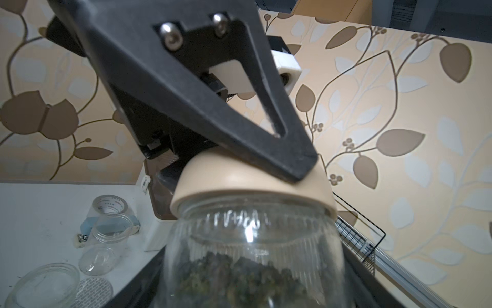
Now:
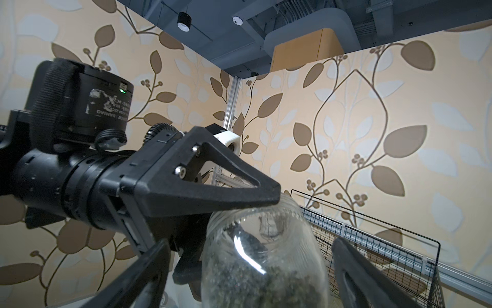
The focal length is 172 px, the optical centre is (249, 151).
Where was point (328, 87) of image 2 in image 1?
[352, 58]
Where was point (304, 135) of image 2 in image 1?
[307, 101]
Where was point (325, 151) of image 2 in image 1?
[321, 124]
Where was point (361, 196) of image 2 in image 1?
[337, 176]
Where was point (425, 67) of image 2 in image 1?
[455, 77]
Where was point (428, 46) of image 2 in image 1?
[469, 55]
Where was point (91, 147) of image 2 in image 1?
moved
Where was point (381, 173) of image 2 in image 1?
[364, 163]
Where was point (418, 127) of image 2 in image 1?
[417, 134]
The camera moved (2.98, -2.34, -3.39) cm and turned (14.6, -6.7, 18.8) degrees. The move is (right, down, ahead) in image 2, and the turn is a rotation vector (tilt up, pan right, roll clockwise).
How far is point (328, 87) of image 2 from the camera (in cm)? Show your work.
Same point in image 1: (352, 58)
Lens distortion: small, but non-square pixels can throw off triangulation
Depth ≈ 62.0 cm
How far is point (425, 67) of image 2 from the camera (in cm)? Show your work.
Same point in image 1: (455, 77)
Lens distortion: small, but non-square pixels can throw off triangulation
Depth ≈ 44.2 cm
